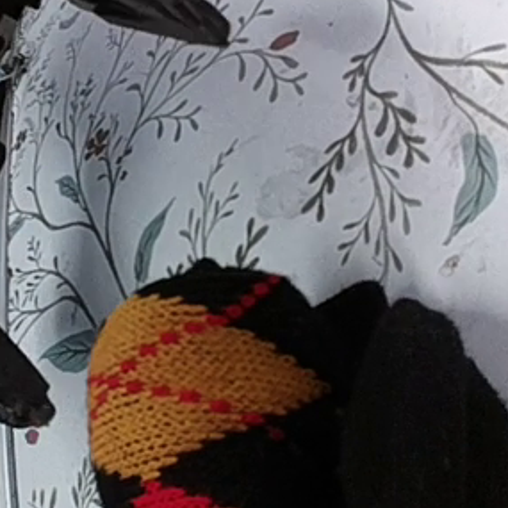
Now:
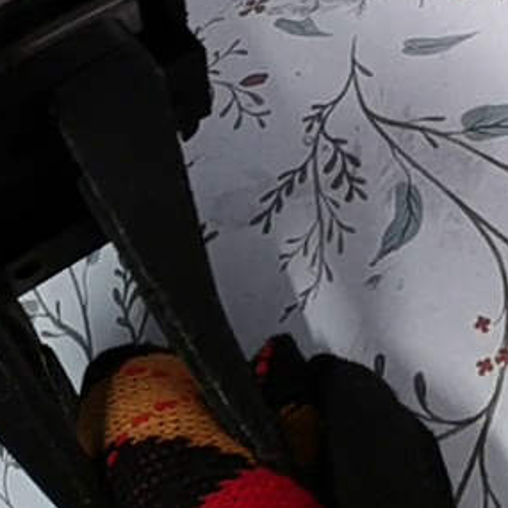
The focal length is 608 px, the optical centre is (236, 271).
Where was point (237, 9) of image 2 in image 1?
out of view
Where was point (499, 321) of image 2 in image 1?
out of view
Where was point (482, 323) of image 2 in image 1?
out of view
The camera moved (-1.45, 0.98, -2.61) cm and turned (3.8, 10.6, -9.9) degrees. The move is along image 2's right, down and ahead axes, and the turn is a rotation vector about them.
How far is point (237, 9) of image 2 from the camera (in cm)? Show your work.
Same point in image 1: out of view, so can't triangulate
Depth ≈ 25.4 cm
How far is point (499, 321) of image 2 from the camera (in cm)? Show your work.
Same point in image 1: out of view, so can't triangulate
Depth ≈ 13.0 cm
